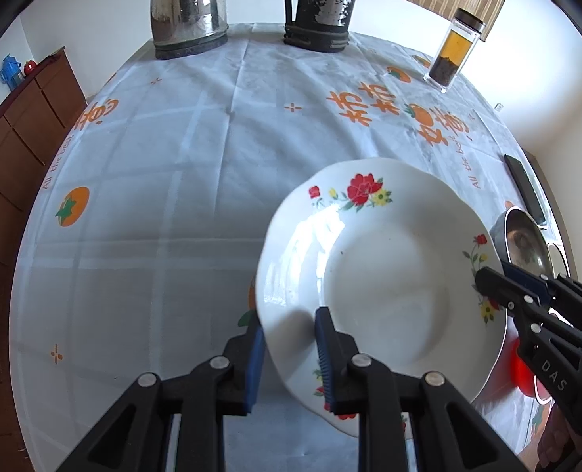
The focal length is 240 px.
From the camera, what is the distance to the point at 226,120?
0.842 feet

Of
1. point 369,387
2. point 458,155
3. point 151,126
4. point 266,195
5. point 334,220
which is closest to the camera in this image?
point 369,387

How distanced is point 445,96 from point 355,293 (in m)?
0.506

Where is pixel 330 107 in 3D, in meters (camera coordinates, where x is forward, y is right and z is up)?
(0.284, 0.052, 0.170)

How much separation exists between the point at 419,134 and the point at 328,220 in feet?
0.835

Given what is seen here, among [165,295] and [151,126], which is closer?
[165,295]

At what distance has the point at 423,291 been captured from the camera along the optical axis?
148mm

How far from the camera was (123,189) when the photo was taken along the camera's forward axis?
0.207 meters

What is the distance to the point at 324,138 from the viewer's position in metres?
0.256

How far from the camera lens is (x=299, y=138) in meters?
0.252

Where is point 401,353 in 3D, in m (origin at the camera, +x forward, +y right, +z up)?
(0.131, 0.072, -0.074)

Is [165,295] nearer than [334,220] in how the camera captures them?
No

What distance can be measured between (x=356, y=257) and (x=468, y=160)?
11.88 inches

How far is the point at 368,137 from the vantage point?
0.267 metres

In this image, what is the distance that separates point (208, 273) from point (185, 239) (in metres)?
0.038

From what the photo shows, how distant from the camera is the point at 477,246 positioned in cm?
14.3

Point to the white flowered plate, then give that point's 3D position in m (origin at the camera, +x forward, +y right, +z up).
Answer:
[381, 288], at (0.146, 0.059, -0.034)

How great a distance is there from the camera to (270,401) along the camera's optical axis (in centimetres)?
14.6
